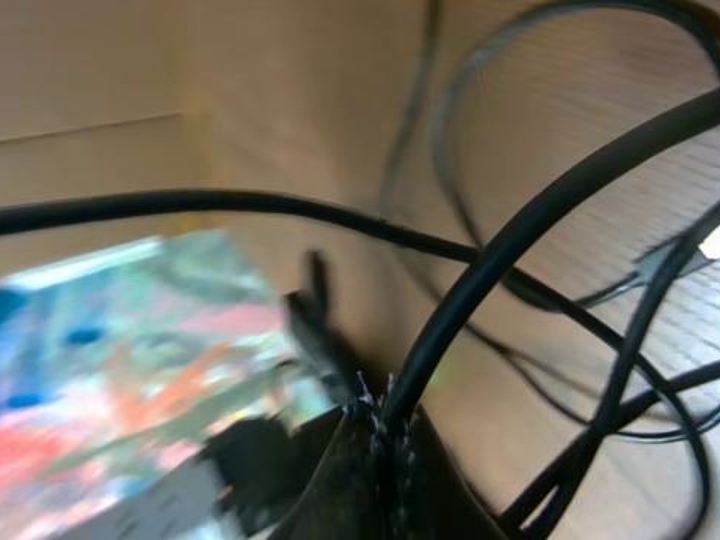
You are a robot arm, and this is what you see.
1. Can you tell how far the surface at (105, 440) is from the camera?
It's about 102.5cm away.
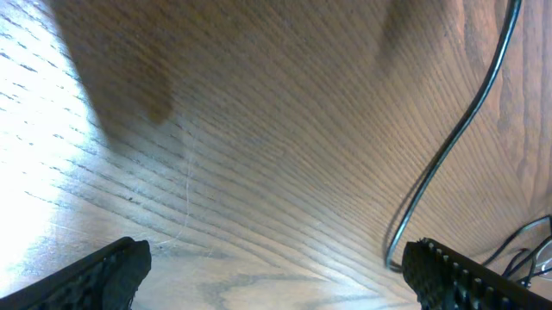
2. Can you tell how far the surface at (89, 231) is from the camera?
It's about 13.3cm away.
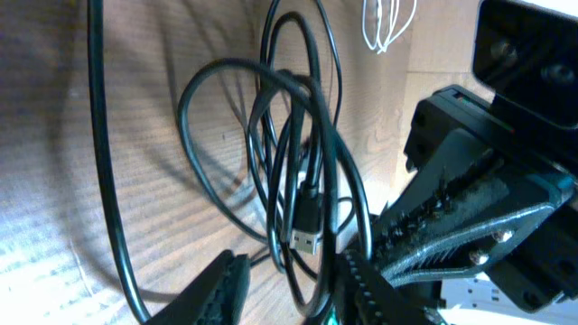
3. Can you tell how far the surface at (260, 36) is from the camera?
It's about 20.2cm away.
